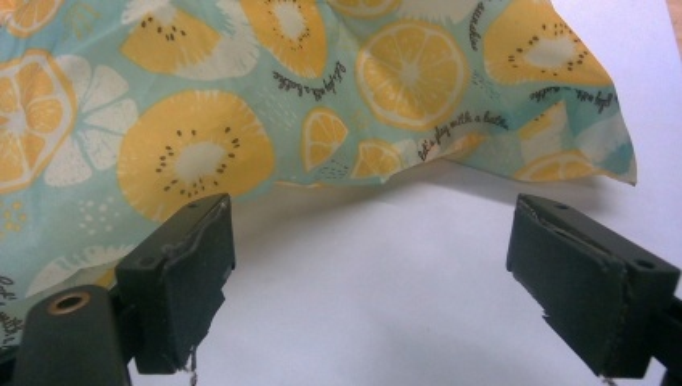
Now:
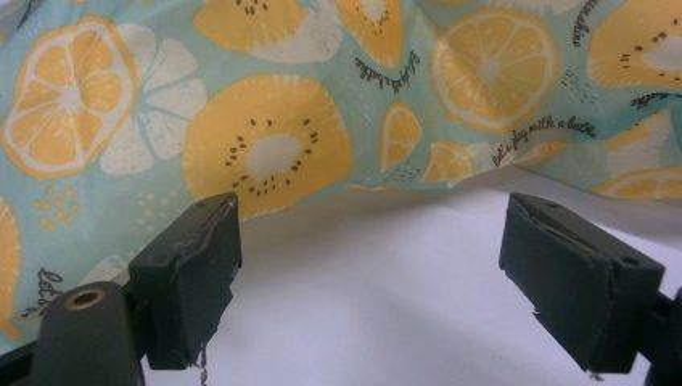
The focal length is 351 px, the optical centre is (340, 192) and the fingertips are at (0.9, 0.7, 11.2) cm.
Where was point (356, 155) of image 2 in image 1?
[278, 156]
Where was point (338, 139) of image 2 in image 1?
[259, 143]
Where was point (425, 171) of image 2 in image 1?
[354, 168]
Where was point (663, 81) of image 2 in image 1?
[547, 76]
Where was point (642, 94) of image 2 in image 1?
[538, 88]
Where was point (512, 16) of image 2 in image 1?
[421, 27]
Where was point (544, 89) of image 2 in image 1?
[459, 88]
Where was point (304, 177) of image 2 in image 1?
[231, 178]
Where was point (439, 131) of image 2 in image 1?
[369, 131]
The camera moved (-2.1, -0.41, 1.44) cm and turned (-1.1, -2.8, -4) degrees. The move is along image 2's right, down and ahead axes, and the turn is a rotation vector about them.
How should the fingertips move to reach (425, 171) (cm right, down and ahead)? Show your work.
Match in image 1: (354, 168)
Lens distortion: small
With the camera's turn undone = (354, 168) rotated by (1.1, 2.8, 4) degrees = (373, 163)
Disparity in x = 373 - 425 = -52 px
Pixels from centre = 373 - 340 = 33 px
Depth = (focal length · move right - pixels from centre · move ahead) / disparity = (351 · (-2.1) - 33 · 1.44) / (-52) = (-737.1 - 47.52) / (-52) = -784.62 / (-52) = 15.1 cm
Right of the camera = (x - centre x) · depth / focal length = (425 - 340) · 15.1 / 351 = 3.7 cm
Down from the camera = (y - centre y) · depth / focal length = (171 - 192) · 15.1 / 351 = -0.9 cm
From the fingertips = (right, down, depth) - fingertips = (3.7, -0.9, 15.1) - (0.9, 0.7, 11.2) = (2.8, -1.6, 3.9) cm
Between the fingers? no
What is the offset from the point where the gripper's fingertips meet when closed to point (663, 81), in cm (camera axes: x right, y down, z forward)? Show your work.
Match in image 1: (547, 76)
Lens distortion: small
With the camera's turn undone = (547, 76) rotated by (1.1, 2.8, 4) degrees = (580, 81)
Disparity in x = 580 - 663 = -83 px
Pixels from centre = 580 - 340 = 240 px
Depth = (focal length · move right - pixels from centre · move ahead) / disparity = (351 · (-2.1) - 240 · 1.44) / (-83) = (-737.1 - 345.6) / (-83) = -1082.7 / (-83) = 13.0 cm
Right of the camera ≈ 12.1 cm
Down from the camera ≈ -4.2 cm
From the fingertips = (right, down, depth) - fingertips = (12.1, -4.2, 13.0) - (0.9, 0.7, 11.2) = (11.2, -4.9, 1.8) cm
Between the fingers? no
